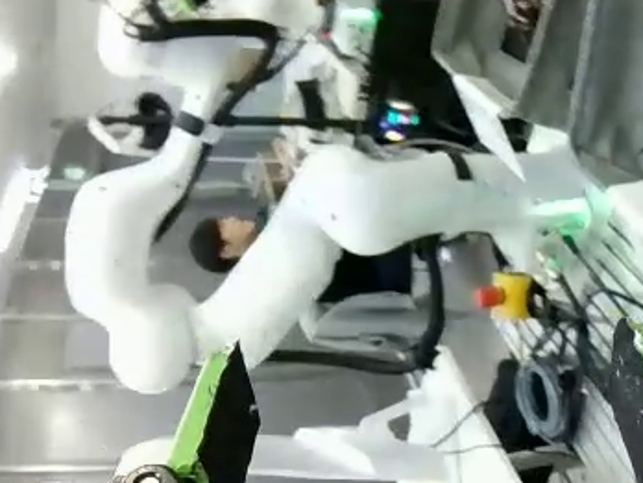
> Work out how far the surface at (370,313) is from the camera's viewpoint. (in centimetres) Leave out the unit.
272.6
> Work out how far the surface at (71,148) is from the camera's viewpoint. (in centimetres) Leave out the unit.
544.8
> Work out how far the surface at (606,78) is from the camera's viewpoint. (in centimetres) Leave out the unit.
55.4
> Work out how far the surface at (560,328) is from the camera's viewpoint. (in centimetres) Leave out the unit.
95.2
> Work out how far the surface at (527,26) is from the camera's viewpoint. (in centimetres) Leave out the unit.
74.9
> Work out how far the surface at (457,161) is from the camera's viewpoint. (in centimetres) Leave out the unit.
92.0
